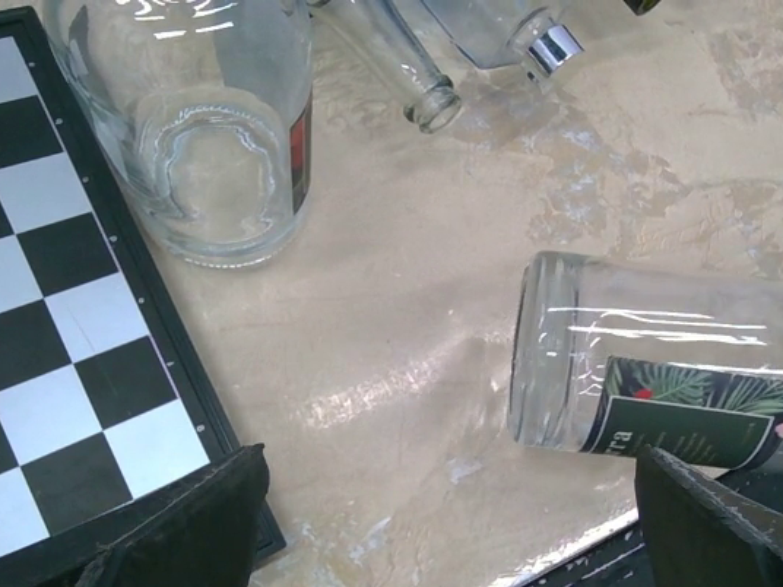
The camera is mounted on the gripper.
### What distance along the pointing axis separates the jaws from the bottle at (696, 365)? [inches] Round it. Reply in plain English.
The forward distance from the fingertips along the gripper's pointing direction to the bottle at (696, 365) is 3 in.

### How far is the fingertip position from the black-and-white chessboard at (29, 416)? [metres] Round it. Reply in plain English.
The straight-line distance between the gripper tips and the black-and-white chessboard at (29, 416) is 0.24 m.

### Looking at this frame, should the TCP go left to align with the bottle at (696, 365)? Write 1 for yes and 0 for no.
0

